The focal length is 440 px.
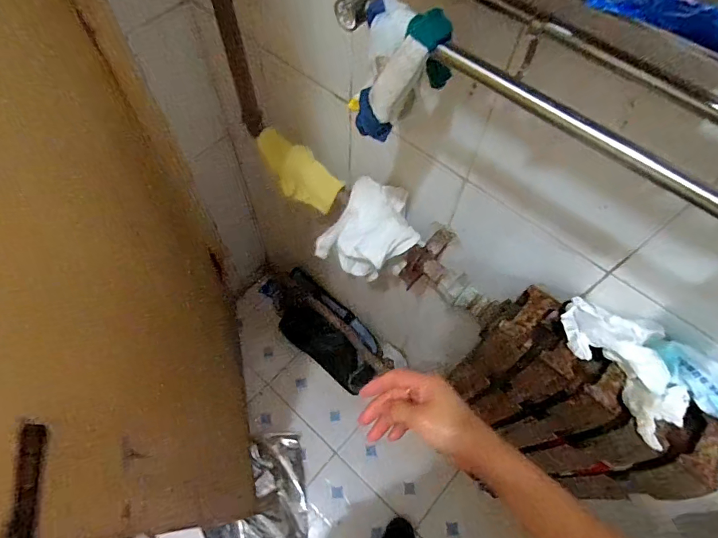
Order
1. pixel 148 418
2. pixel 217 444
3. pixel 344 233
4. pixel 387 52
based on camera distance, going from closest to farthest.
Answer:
pixel 387 52 < pixel 344 233 < pixel 148 418 < pixel 217 444

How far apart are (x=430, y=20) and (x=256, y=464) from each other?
4.233 ft

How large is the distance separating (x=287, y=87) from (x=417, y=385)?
0.507 m

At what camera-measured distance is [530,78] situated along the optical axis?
459 mm

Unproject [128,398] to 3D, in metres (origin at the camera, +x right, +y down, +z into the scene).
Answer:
(-0.560, 0.314, 1.034)

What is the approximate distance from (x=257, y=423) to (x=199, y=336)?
0.331m

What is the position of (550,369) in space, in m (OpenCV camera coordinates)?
(0.221, 0.116, 0.509)

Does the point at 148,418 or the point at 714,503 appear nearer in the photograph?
the point at 714,503

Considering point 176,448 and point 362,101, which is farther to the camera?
point 176,448

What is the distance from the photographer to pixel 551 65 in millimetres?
439

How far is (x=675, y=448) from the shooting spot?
0.481 m

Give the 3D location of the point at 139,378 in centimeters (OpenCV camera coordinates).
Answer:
(-55.3, 27.6, 107.5)

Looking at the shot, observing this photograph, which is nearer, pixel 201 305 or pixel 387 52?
pixel 387 52

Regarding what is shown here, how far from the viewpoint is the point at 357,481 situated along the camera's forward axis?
129.8cm

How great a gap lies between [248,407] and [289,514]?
33.3 centimetres

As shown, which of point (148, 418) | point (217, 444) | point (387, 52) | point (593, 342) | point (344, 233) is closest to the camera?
point (387, 52)

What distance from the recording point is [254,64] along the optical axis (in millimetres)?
648

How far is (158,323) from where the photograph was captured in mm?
1131

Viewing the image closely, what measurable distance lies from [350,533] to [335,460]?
0.651 ft

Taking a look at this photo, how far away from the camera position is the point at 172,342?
3.883 ft

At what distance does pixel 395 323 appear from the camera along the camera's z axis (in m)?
1.194

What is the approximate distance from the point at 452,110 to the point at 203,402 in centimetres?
108.5

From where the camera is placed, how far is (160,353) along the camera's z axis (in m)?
1.141
